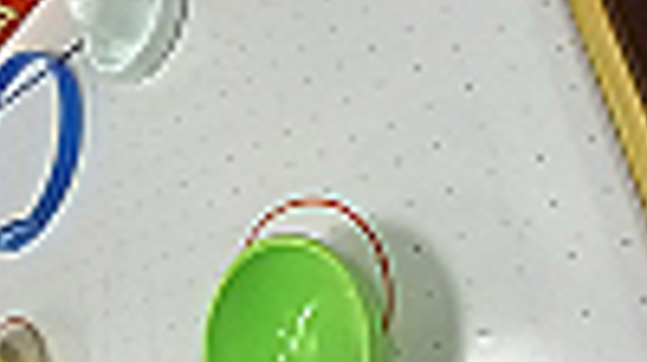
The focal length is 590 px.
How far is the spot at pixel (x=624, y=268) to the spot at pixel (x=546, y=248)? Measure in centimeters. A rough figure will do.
4 cm

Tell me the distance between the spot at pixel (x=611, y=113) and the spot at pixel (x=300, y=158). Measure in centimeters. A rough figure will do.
19 cm

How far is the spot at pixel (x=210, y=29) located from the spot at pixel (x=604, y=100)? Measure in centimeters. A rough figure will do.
30 cm

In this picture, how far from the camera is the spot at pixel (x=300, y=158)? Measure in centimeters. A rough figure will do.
37 cm

